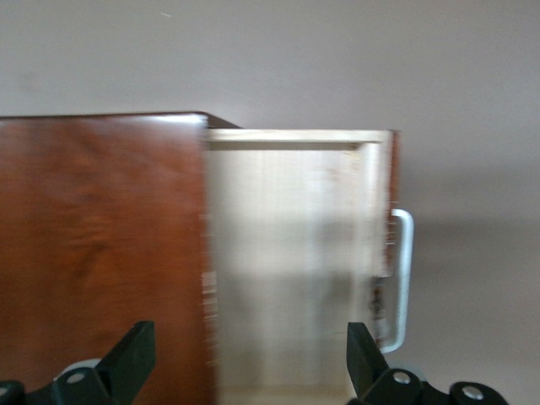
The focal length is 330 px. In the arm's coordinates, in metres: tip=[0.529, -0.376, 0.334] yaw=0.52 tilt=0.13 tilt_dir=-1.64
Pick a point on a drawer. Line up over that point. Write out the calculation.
Drawer: pixel (287, 245)
Spot straight below the gripper: (276, 223)
Error right in the picture ≈ 0.011 m
Error up in the picture ≈ -0.026 m
Picture right, in the arm's axes = (cos(yaw), sin(yaw)) = (cos(0.52), sin(0.52)) = (0.868, 0.497)
Picture up, in the arm's axes = (-sin(yaw), cos(yaw)) = (-0.497, 0.868)
Move = error right × picture right + error up × picture up = 0.011 × (0.868, 0.497) + (-0.026) × (-0.497, 0.868) = (0.022, -0.017) m
Target = tip + move = (0.529, -0.376) + (0.022, -0.017) = (0.551, -0.393) m
Distance to move = √(0.022² + (-0.017)²) = 0.028 m
Already lined up (within 0.02 m)? 0.028 ≥ 0.02, so no
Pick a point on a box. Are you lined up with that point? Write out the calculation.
Box: pixel (101, 253)
Spot straight below the gripper: (276, 223)
Error right in the picture ≈ -0.156 m
Error up in the picture ≈ -0.004 m
Picture right, in the arm's axes = (cos(yaw), sin(yaw)) = (cos(0.52), sin(0.52)) = (0.868, 0.497)
Picture up, in the arm's axes = (-sin(yaw), cos(yaw)) = (-0.497, 0.868)
Move = error right × picture right + error up × picture up = -0.156 × (0.868, 0.497) + (-0.004) × (-0.497, 0.868) = (-0.133, -0.081) m
Target = tip + move = (0.529, -0.376) + (-0.133, -0.081) = (0.396, -0.457) m
Distance to move = √((-0.133)² + (-0.081)²) = 0.156 m
Lined up (within 0.02 m)? 0.156 ≥ 0.02, so no
